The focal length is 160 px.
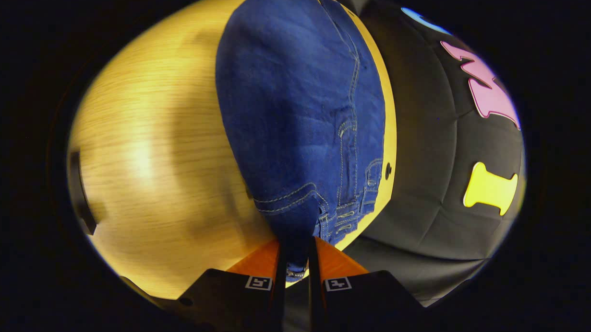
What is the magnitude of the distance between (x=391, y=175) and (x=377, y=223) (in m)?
0.264

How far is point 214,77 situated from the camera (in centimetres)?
7.6

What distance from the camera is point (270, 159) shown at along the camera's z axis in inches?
4.06

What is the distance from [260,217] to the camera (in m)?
0.117

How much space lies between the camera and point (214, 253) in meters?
0.089

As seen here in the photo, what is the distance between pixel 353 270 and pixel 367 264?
58.2 centimetres

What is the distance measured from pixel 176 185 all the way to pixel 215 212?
34mm

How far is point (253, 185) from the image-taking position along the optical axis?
10.3cm

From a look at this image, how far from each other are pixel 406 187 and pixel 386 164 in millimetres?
199

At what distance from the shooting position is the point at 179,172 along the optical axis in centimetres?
7.3

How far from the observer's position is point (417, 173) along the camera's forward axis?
1.317 feet

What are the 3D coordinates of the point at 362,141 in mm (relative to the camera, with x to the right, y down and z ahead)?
(97, -40, 204)

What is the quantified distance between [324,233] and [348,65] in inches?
9.65

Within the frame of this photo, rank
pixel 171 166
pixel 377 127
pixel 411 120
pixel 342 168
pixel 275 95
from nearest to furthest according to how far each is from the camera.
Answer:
1. pixel 171 166
2. pixel 275 95
3. pixel 342 168
4. pixel 377 127
5. pixel 411 120

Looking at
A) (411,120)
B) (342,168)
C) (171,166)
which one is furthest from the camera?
(411,120)

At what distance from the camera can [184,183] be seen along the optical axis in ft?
0.249

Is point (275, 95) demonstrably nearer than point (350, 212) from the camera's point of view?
Yes

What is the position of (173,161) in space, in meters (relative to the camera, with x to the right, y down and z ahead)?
(-0.072, -0.004, 0.070)

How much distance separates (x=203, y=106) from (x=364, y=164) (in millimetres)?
220

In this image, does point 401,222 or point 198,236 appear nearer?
point 198,236

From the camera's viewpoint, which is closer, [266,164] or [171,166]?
[171,166]

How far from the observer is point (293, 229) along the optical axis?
0.119m

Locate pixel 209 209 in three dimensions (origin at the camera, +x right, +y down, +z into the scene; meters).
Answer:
(-0.058, 0.033, 0.088)
